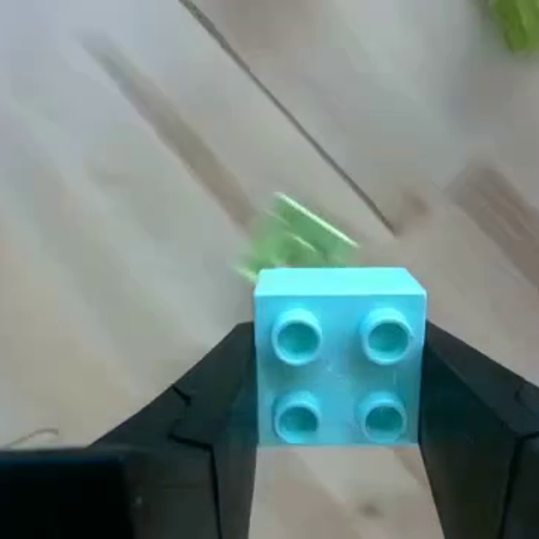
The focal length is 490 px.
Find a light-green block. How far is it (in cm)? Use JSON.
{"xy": [295, 241], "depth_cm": 17.9}
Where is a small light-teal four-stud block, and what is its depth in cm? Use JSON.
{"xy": [342, 372], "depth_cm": 9.1}
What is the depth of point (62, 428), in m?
0.23
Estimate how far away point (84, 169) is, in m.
0.22
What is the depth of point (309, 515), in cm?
19.8
